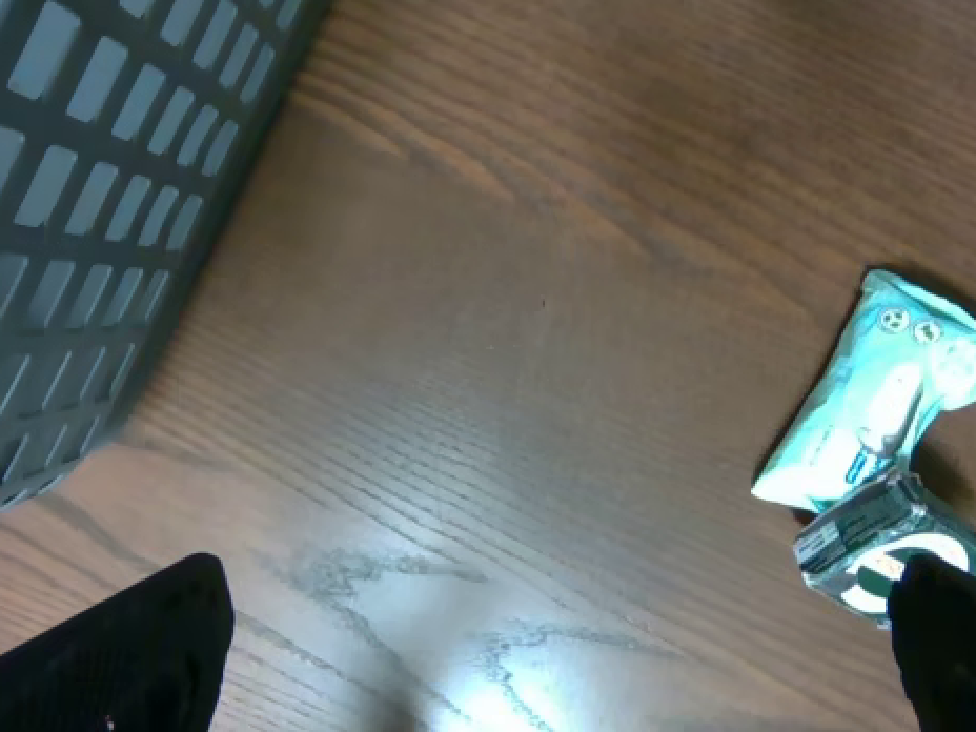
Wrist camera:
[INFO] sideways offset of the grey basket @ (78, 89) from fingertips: left 0.140 metres
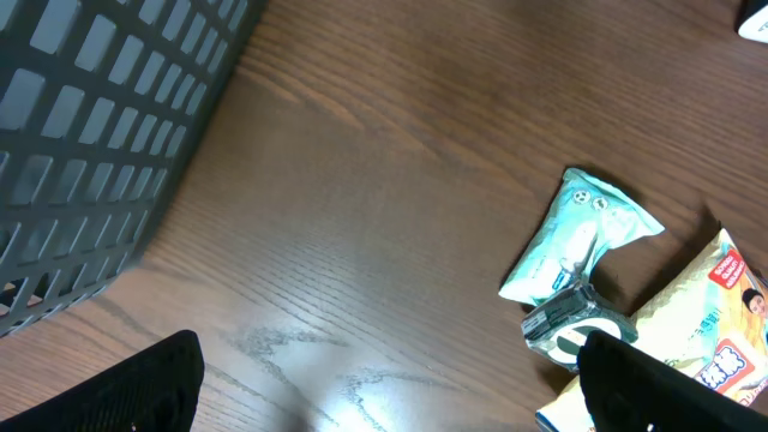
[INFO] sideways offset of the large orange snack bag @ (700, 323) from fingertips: right 0.236 metres
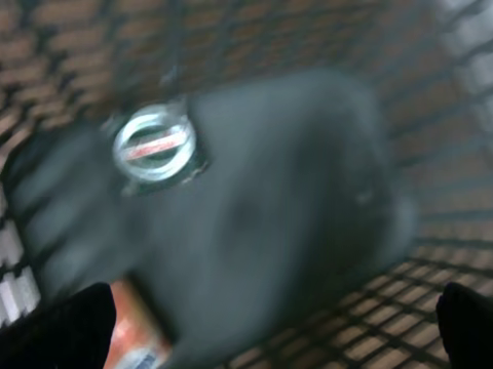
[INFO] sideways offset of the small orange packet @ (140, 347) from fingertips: left 0.104 metres
